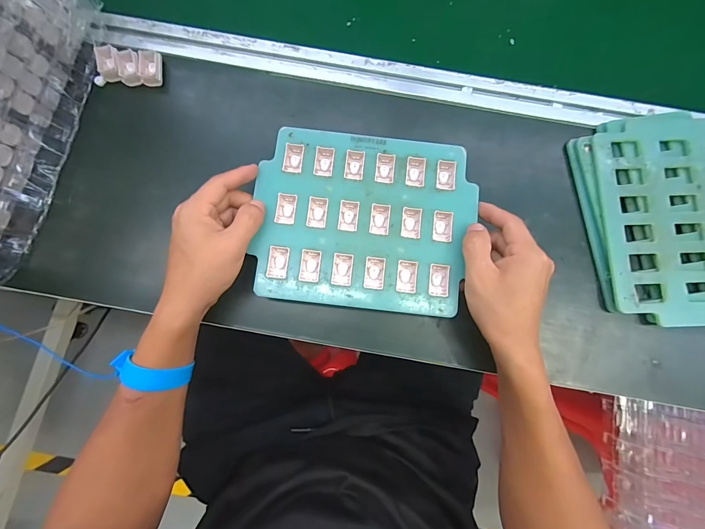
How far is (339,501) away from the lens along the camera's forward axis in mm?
294

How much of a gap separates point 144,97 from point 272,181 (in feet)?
0.667

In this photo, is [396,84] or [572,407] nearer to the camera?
[396,84]

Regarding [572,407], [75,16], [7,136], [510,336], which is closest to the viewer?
[510,336]

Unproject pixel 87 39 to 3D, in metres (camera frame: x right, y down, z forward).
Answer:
(-0.304, -0.257, 0.370)

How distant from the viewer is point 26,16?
310mm

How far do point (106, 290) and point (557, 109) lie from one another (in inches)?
22.56

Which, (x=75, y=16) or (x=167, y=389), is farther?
(x=75, y=16)

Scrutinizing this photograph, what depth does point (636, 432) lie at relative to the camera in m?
0.532

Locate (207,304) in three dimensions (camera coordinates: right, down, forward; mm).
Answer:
(-135, 37, 299)

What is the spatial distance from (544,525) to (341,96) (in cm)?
47.3

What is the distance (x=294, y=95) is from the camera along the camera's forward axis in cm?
38.3

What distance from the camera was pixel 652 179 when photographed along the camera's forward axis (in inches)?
13.96

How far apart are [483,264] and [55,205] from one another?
45.2 cm

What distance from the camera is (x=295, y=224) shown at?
326 mm

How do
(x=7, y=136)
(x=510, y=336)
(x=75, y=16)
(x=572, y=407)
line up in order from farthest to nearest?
(x=572, y=407)
(x=75, y=16)
(x=7, y=136)
(x=510, y=336)

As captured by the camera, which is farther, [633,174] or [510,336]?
[633,174]

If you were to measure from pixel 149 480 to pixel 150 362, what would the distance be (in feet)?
0.337

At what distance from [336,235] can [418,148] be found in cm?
12.8

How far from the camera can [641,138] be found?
36.2 centimetres

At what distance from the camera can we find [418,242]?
12.78 inches

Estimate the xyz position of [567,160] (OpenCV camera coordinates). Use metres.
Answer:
(0.247, -0.120, 0.371)

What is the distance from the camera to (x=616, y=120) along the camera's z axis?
36.9 centimetres
